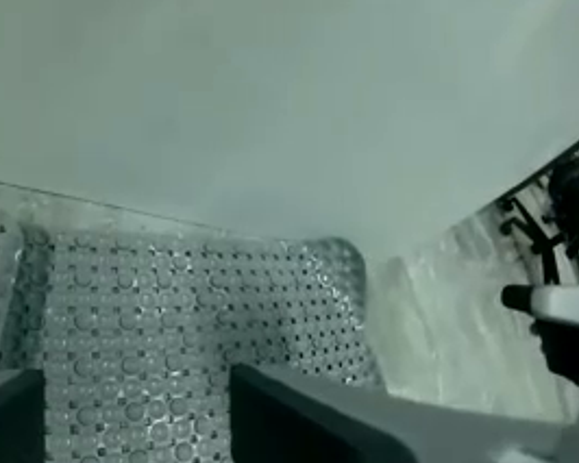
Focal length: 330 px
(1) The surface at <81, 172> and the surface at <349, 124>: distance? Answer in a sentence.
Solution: A straight line from the surface at <81, 172> to the surface at <349, 124> would be 12.8 inches long.
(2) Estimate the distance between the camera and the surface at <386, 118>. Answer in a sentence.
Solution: The camera is separated from the surface at <386, 118> by 16.0 inches.
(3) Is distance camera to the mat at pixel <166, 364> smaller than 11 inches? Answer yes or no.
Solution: No
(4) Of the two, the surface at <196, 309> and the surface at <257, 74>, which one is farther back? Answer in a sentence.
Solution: Ranking the surface at <196, 309> and the surface at <257, 74> by depth, the farther comes out as the surface at <196, 309>.
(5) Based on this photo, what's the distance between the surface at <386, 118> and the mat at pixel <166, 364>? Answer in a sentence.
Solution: Taking depth into account, the surface at <386, 118> and the mat at pixel <166, 364> are 15.2 inches apart.
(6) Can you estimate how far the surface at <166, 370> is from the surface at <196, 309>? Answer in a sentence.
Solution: The straight-line distance between the surface at <196, 309> and the surface at <166, 370> is 3.5 inches.
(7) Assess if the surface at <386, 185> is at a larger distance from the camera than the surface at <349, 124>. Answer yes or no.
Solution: Yes
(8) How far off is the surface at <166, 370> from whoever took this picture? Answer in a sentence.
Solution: The camera is separated from the surface at <166, 370> by 13.5 inches.
